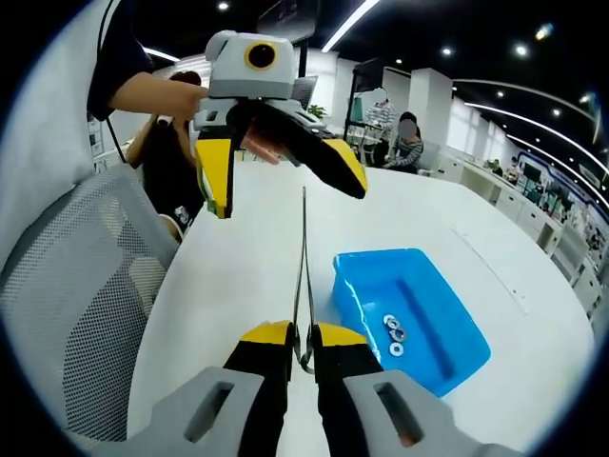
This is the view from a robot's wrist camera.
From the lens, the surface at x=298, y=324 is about 18.8 centimetres away.
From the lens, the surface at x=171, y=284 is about 20.5 centimetres away.
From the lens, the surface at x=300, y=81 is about 70.4 centimetres away.
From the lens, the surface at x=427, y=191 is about 61.5 centimetres away.
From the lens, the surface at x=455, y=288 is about 23.6 centimetres away.
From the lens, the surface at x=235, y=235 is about 30.3 centimetres away.
